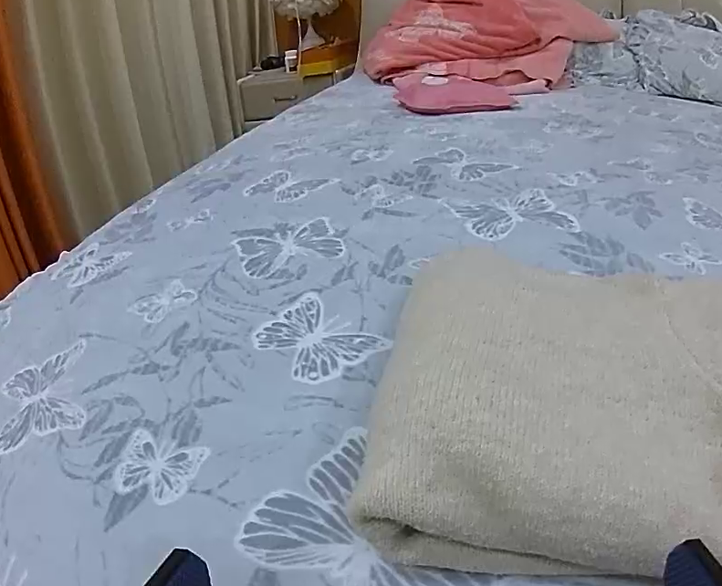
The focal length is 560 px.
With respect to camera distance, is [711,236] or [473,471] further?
[711,236]

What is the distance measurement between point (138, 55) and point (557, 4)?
1.260 metres

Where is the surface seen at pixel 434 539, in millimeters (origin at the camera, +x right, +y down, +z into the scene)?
(33, 113, 239)

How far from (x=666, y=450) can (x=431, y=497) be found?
114 millimetres

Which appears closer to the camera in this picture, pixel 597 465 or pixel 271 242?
pixel 597 465

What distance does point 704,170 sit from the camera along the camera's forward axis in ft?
2.495

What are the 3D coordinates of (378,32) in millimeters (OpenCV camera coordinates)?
(33, -852, 1694)

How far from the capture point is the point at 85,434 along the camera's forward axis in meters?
0.374

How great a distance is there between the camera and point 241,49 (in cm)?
215.8

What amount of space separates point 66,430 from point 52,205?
1.135 meters

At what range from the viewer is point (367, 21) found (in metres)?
1.886

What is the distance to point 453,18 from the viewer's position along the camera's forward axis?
1.488m

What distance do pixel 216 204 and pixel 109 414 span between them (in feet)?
1.375

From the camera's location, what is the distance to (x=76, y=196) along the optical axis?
55.04 inches

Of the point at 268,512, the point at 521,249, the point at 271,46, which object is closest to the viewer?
the point at 268,512

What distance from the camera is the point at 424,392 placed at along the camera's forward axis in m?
0.262

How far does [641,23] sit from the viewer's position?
142.1 cm

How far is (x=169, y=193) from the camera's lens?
0.825m

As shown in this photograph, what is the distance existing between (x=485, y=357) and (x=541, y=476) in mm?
77

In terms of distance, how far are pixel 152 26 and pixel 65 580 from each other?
174.2 cm

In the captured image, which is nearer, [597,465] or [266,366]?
[597,465]

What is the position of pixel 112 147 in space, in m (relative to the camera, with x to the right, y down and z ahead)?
(-0.741, -0.452, 1.528)

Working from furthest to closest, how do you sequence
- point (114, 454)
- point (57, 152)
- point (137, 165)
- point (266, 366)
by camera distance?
point (137, 165) → point (57, 152) → point (266, 366) → point (114, 454)
